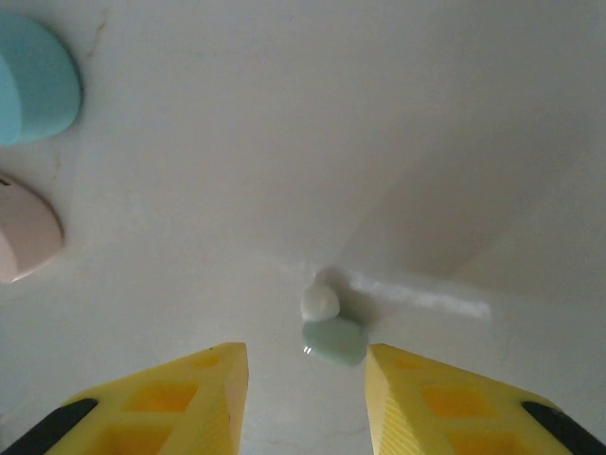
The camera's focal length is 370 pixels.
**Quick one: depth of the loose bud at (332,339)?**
It's about 11.7 centimeters away.

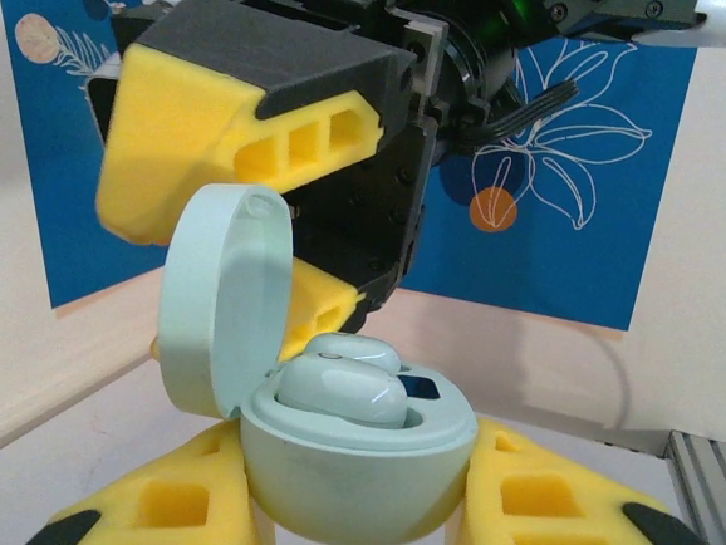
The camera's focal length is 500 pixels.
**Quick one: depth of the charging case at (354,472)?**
It's about 6.4 centimeters away.

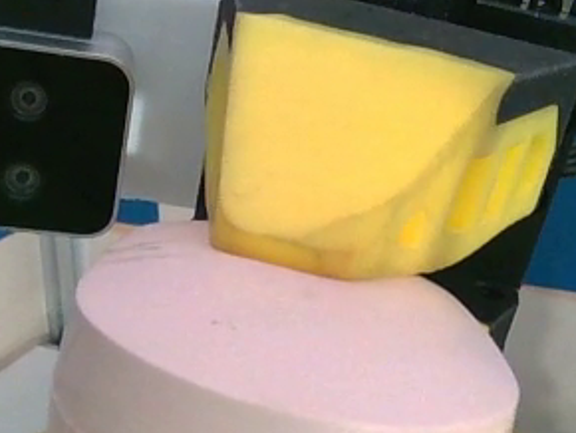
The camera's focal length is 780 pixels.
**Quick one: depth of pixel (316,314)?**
It's about 7.4 centimeters away.

